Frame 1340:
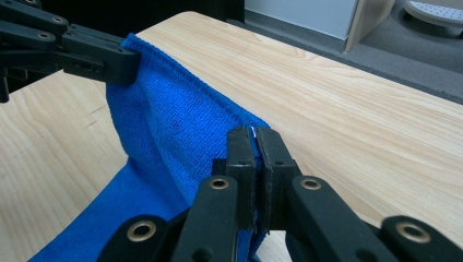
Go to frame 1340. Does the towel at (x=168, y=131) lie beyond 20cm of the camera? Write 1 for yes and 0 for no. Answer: 0
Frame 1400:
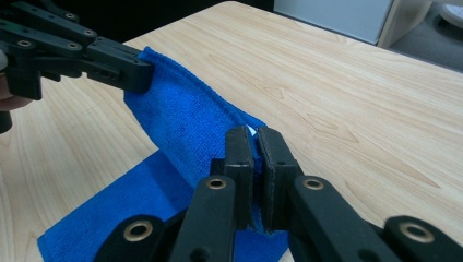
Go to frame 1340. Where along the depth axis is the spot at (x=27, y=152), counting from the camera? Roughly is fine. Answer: ~28cm
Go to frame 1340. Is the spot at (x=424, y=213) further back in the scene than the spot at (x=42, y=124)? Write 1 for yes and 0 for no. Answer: 0
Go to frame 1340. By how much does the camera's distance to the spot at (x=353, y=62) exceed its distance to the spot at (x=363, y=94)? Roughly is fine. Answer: ~99cm
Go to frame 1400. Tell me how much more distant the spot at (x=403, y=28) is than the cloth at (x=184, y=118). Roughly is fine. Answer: ~125cm
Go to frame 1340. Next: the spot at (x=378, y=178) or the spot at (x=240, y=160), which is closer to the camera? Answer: the spot at (x=240, y=160)
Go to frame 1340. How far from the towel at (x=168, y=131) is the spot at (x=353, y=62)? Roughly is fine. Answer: ~140cm
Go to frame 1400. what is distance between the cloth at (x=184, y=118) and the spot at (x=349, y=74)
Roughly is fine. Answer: ~27cm
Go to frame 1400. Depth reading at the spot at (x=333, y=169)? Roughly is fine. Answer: ~22cm
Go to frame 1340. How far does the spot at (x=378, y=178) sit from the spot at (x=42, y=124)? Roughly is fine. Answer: ~40cm
